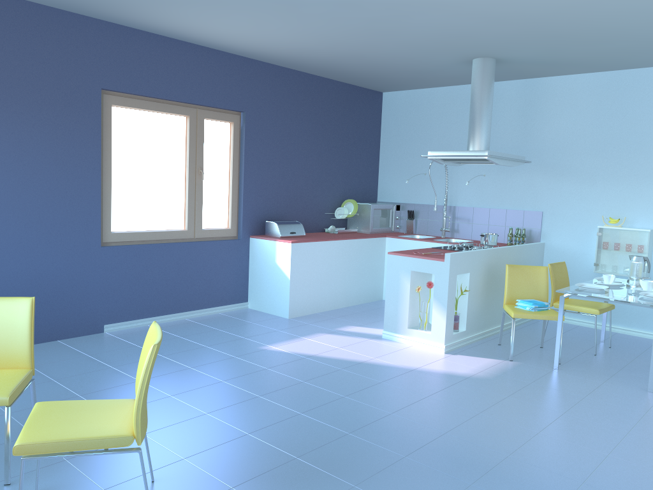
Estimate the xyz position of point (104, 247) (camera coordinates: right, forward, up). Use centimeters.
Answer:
(-181, 462, -2)

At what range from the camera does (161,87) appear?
4854 mm

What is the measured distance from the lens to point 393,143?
7.11 m

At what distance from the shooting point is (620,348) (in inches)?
194

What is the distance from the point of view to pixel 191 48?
5039 mm

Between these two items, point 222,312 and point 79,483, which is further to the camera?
point 222,312

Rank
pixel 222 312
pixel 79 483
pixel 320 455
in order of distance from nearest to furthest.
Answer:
pixel 79 483
pixel 320 455
pixel 222 312

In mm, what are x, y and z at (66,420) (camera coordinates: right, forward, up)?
(-970, 2105, -654)

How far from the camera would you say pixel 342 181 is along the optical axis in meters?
6.77

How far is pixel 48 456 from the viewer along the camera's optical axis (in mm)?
1938

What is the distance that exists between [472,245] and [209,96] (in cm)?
289

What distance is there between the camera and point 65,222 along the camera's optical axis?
4363mm

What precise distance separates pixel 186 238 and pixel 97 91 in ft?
4.93

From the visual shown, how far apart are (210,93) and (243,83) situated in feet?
1.41

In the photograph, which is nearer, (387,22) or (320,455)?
(320,455)

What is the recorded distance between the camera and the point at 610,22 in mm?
3912

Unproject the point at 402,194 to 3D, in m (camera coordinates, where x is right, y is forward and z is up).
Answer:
(0.95, 7.06, 0.63)

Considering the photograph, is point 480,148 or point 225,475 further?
point 480,148

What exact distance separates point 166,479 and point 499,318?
365 cm

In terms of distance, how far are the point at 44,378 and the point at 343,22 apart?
3205 mm

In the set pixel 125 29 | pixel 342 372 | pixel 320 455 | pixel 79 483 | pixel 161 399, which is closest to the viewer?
pixel 79 483

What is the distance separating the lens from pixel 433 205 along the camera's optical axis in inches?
266

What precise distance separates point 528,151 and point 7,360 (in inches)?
203
